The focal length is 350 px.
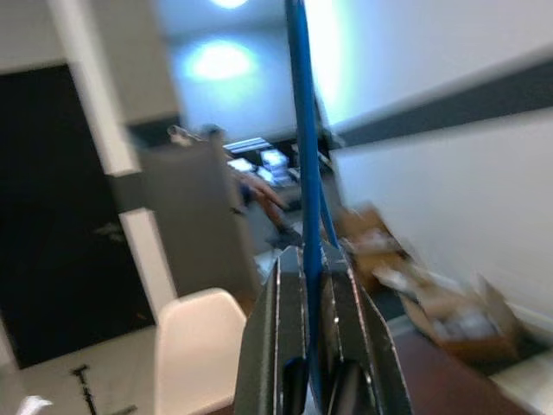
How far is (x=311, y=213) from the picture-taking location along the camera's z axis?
93 mm

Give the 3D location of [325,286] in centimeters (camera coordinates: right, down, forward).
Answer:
(1.1, 1.9, 8.4)

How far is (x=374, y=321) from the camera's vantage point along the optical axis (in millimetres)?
76

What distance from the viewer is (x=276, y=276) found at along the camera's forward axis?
0.279 ft

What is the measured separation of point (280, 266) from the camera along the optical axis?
8.8 centimetres

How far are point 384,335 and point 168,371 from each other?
42.85 inches

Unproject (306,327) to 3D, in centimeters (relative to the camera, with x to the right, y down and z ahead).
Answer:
(0.6, 2.6, 7.5)

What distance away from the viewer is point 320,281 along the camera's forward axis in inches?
3.38

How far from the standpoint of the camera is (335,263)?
0.290 feet

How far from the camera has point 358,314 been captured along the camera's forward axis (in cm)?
7.6

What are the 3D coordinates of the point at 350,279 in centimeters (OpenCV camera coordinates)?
(1.7, 1.7, 8.4)

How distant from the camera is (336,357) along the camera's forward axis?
0.070 meters

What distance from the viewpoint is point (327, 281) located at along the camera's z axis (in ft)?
0.275

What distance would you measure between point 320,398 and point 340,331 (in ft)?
0.057
